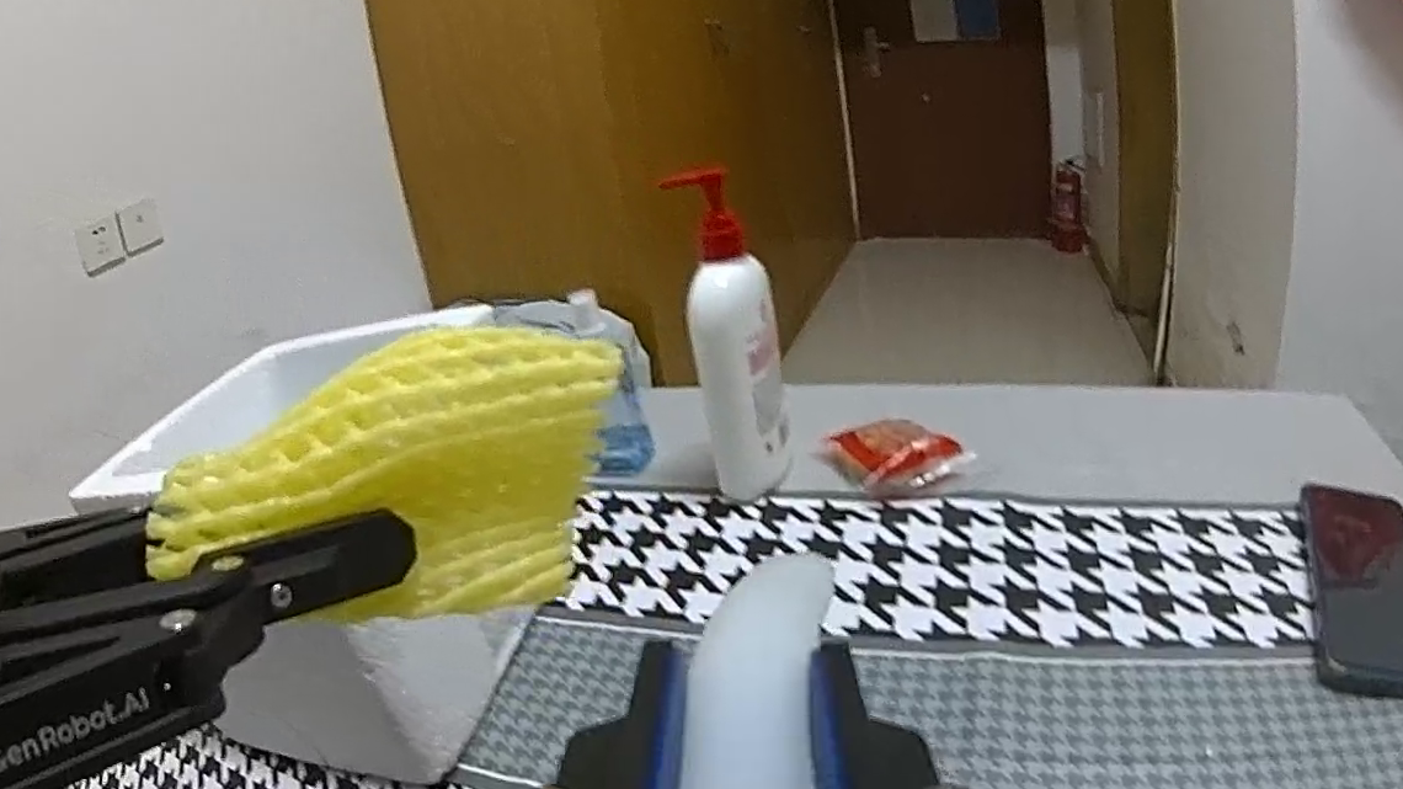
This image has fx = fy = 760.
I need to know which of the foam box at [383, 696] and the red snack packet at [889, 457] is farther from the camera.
red snack packet
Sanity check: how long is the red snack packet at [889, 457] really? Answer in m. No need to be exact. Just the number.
0.08
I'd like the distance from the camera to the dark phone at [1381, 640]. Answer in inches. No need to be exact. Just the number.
10
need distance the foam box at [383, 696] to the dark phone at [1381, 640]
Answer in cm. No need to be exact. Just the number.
44
